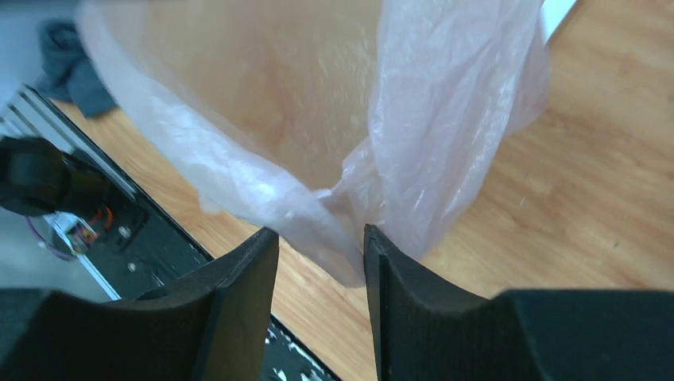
I need the actual distance from the spot at pixel (606, 163) to the spot at pixel (605, 90), not the on-screen one. Give it in cm.
Answer:
8.2 cm
Looking at this photo, what's the depth of the spot at pixel (435, 60)? Give it in cm.
Answer:
14.9 cm
So is the spot at pixel (551, 49) further from the camera than 90 cm, would you say? True or false?
Answer:
False
How much is the distance from the spot at pixel (32, 155) to the spot at pixel (551, 49)? Give it in cm.
Answer:
61.9 cm
